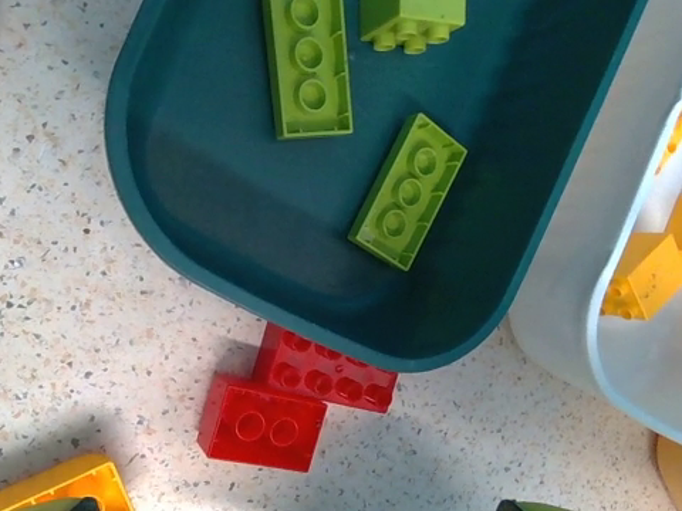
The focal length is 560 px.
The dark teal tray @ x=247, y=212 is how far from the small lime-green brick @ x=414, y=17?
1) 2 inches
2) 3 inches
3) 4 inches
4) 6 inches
3

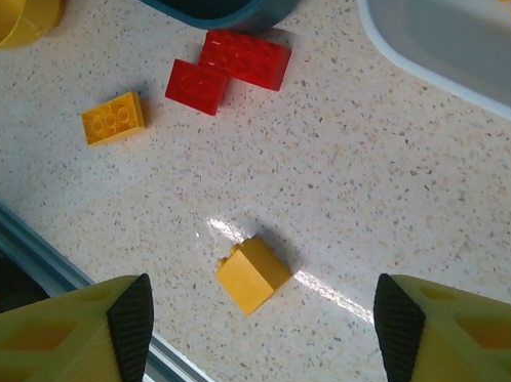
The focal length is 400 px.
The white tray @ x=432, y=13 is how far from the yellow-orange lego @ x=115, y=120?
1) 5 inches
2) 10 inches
2

